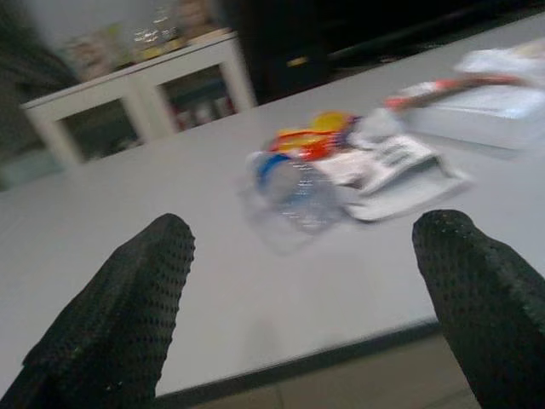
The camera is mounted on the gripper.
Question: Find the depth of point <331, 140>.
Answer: 0.443 m

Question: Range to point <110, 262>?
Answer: 0.074 m

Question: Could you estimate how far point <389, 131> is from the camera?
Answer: 0.399 m

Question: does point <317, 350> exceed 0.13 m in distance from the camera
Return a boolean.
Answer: true

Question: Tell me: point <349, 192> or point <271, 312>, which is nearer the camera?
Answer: point <271, 312>

